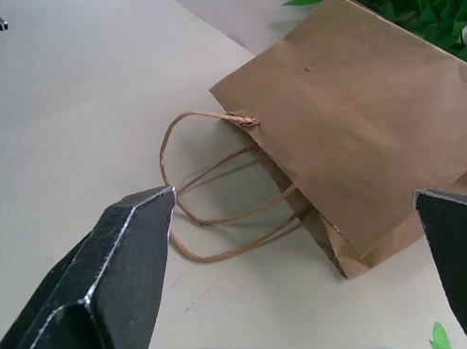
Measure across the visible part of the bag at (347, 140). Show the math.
Physical size ≈ 15.7 cm
Edge pixels: (283, 192), (454, 56)
Size in the image = √((454 − 283)² + (192 − 56)²) = 218 px
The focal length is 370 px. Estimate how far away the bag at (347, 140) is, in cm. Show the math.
Distance from the camera = focal length × physical size ÷ size in the image = 370 × 15.7 ÷ 218 = 26.6 cm
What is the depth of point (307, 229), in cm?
26.6
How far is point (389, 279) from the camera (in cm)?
24.1
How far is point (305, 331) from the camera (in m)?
0.217
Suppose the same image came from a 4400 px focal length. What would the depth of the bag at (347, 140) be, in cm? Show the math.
Distance from the camera = focal length × physical size ÷ size in the image = 4400 × 15.7 ÷ 218 = 316.9 cm
